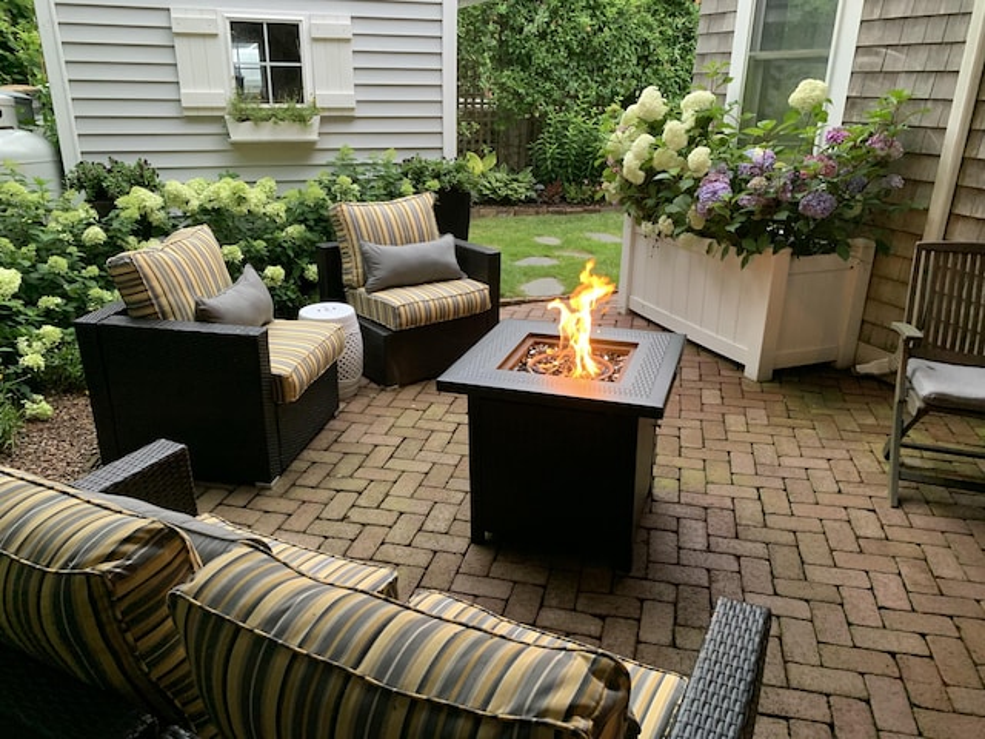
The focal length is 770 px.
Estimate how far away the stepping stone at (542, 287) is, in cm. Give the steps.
Edges: (519, 288), (564, 286)
True size ~ 33.1 cm
Apparent size = sqrt((564 - 519)**2 + (288 - 286)**2) = 45 px
Depth = focal length * true size / apparent size = 770 * 33.1 / 45 = 566.4 cm
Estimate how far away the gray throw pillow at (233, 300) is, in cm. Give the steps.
Edges: (195, 301), (272, 301)
True size ~ 31.7 cm
Apparent size = 272 - 195 = 77 px
Depth = focal length * true size / apparent size = 770 * 31.7 / 77 = 317.0 cm
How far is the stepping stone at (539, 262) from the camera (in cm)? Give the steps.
Edges: (516, 261), (557, 261)
True size ~ 34.2 cm
Apparent size = 557 - 516 = 41 px
Depth = focal length * true size / apparent size = 770 * 34.2 / 41 = 642.3 cm
